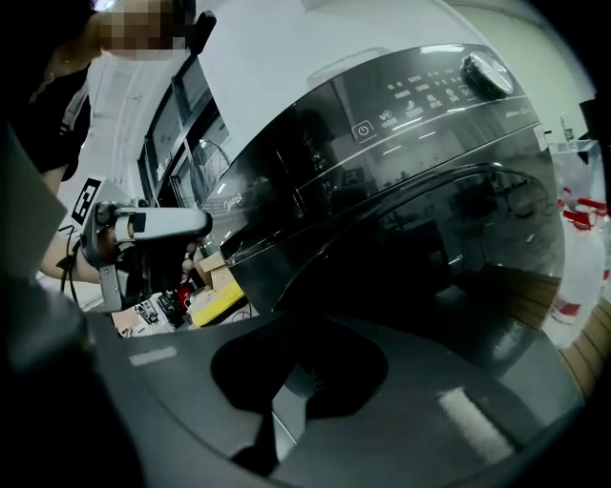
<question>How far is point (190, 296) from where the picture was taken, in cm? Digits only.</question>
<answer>115.6</answer>
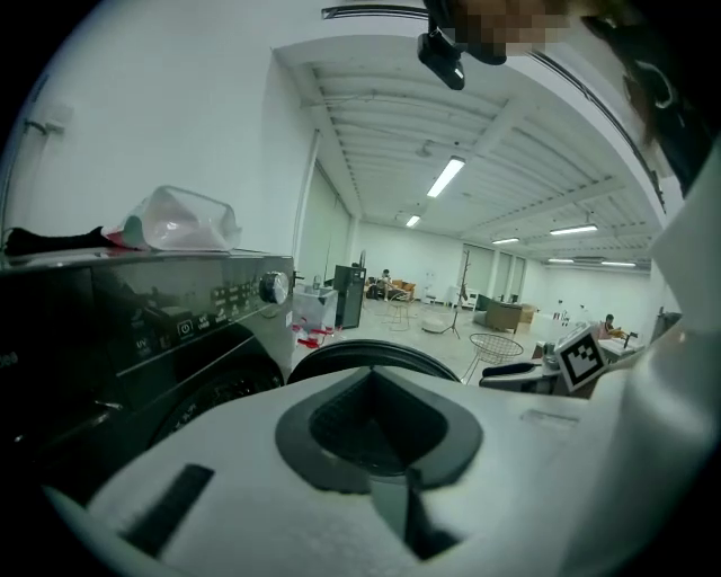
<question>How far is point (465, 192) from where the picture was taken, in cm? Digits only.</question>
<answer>284.8</answer>
